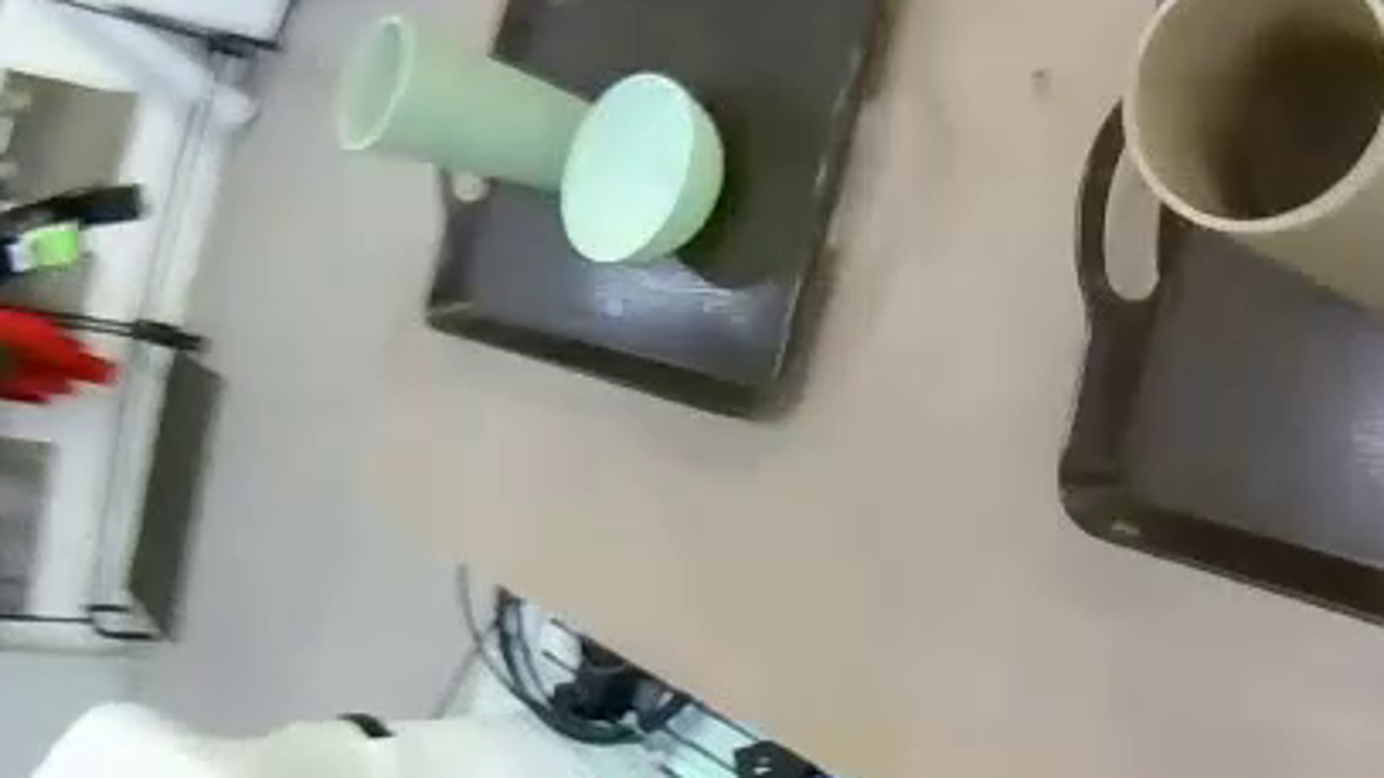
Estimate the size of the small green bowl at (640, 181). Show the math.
Physical size ≈ 11.0 cm
Edges: (615, 263), (675, 83)
Apparent size = √((675 - 615)² + (263 - 83)²) = 190 px
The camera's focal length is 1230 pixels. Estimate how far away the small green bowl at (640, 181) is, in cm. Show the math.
Depth = focal length · physical size / apparent size = 1230 · 11.0 / 190 = 71.2 cm
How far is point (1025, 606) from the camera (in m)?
0.55
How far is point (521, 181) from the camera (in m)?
0.80
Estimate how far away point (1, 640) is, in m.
3.61
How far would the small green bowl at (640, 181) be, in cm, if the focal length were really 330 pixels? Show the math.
Depth = focal length · physical size / apparent size = 330 · 11.0 / 190 = 19.1 cm
